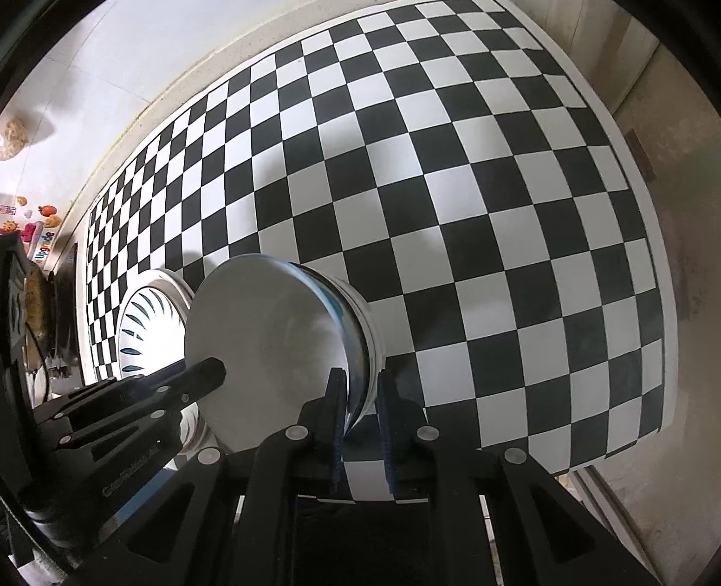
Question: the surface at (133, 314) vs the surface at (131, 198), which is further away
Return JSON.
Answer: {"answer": "surface at (131, 198)"}

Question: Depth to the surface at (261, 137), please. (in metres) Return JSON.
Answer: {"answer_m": 0.250}

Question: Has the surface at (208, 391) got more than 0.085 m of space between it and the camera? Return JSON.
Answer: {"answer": true}

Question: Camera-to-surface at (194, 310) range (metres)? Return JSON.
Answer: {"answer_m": 0.146}

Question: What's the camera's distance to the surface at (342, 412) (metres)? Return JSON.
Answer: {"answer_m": 0.091}

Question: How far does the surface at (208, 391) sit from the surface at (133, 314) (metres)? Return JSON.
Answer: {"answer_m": 0.216}

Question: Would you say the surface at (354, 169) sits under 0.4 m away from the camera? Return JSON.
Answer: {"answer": true}

